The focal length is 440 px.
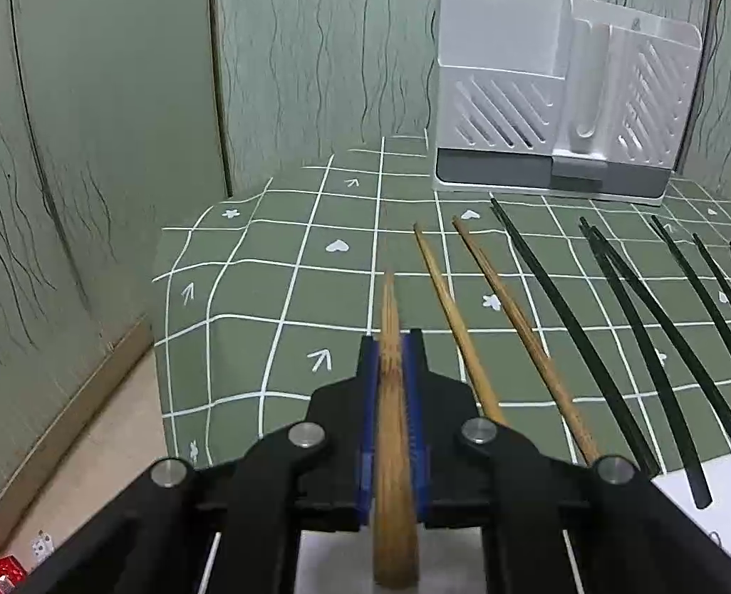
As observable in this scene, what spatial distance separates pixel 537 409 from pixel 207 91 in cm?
84.6

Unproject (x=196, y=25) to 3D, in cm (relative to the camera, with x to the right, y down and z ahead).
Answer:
(-33.1, -50.3, 67.1)

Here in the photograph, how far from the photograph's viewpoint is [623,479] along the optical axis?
65mm

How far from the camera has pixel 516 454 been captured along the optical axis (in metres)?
0.077

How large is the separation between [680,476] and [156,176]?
81.9cm

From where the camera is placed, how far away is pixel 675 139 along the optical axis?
12.25 inches

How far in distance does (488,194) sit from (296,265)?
18.2 cm

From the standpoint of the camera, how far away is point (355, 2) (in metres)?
0.616

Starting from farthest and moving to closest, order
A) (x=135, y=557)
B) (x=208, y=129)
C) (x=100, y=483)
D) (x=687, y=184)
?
(x=208, y=129) > (x=100, y=483) > (x=687, y=184) > (x=135, y=557)

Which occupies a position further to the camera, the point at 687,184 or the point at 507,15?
the point at 687,184

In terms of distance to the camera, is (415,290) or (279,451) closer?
(279,451)

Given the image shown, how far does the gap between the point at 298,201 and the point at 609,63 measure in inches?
11.20

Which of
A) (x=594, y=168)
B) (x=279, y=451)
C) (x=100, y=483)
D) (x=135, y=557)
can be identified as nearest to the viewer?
(x=135, y=557)

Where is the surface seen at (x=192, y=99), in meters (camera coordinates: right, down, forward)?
(-0.341, -0.372, 0.740)

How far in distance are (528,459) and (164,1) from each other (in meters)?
0.816

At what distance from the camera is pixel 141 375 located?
75.6cm

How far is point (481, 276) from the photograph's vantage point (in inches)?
10.88

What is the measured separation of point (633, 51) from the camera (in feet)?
0.874

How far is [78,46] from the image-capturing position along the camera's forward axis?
0.445 metres

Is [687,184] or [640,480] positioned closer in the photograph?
[640,480]

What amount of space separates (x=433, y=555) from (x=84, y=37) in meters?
0.697

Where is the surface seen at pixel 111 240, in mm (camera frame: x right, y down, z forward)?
(-423, -82, 638)

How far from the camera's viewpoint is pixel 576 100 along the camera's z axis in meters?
0.307
